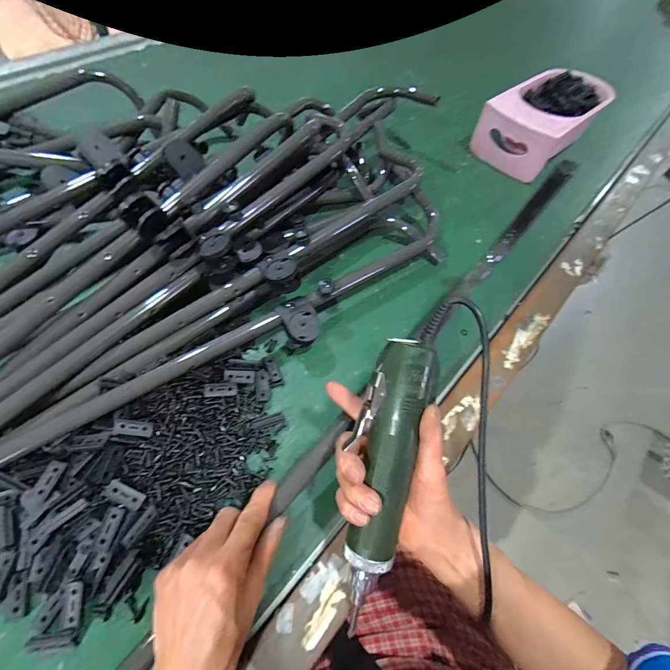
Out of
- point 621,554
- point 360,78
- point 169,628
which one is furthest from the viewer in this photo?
point 621,554

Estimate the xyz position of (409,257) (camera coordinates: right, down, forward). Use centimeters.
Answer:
(11.5, -12.0, 53.3)

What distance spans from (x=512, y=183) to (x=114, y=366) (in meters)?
0.694

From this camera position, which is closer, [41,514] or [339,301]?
[41,514]

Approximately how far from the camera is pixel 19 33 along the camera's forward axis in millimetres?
1399

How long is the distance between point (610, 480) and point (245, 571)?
1.526 metres

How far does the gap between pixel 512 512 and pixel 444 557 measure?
3.496 ft

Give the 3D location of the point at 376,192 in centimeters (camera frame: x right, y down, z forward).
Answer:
(6.8, -23.2, 56.1)

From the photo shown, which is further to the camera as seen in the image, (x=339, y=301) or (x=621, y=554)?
(x=621, y=554)

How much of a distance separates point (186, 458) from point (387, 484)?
210mm

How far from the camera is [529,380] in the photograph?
140.9 cm

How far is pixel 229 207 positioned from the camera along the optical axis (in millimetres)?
422

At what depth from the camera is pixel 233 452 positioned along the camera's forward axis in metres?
0.361

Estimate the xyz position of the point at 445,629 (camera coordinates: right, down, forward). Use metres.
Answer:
(0.132, 0.349, 0.407)

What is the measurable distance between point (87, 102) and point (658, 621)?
1994 millimetres

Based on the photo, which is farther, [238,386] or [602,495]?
[602,495]

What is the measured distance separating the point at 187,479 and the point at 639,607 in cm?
151.4

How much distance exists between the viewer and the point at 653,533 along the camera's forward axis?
1.220m

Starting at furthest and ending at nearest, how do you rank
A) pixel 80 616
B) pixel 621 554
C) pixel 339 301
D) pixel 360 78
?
pixel 621 554 → pixel 360 78 → pixel 339 301 → pixel 80 616

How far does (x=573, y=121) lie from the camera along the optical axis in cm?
59.7

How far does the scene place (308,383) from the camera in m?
0.414

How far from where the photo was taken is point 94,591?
29.4 centimetres

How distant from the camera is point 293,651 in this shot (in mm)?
280
